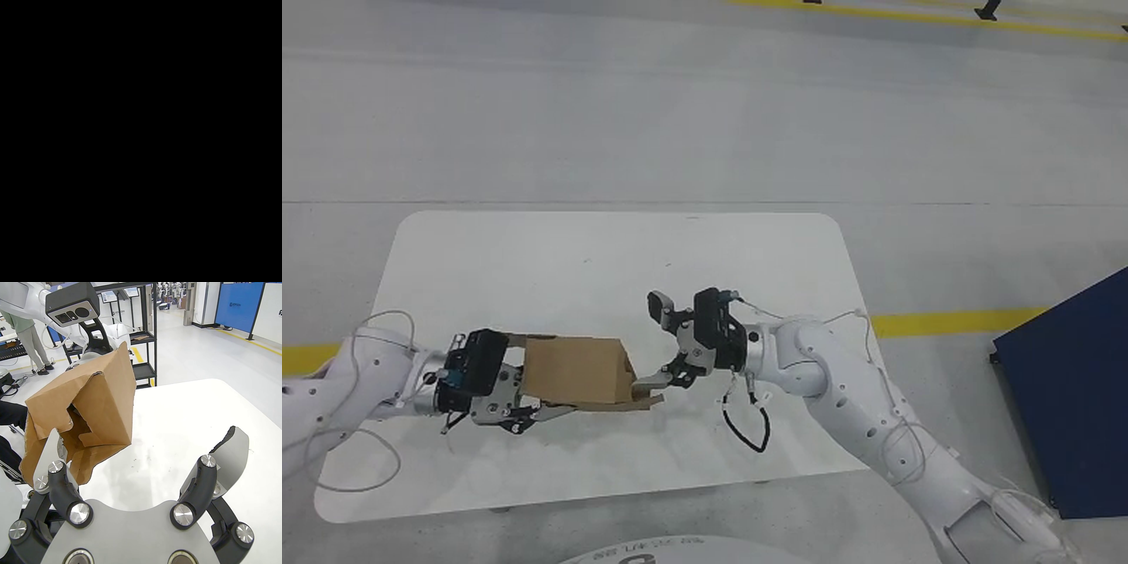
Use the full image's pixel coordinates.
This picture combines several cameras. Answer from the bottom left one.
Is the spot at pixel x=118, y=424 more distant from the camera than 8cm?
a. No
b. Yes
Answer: b
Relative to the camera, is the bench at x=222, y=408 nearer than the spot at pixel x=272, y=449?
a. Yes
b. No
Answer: b
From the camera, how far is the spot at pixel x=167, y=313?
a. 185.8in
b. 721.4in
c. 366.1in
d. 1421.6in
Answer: a
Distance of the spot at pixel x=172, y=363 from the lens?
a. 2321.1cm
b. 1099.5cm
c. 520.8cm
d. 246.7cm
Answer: d
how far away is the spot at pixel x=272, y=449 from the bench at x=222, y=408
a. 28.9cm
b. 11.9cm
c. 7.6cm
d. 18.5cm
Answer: d
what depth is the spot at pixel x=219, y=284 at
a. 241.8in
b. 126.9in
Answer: b
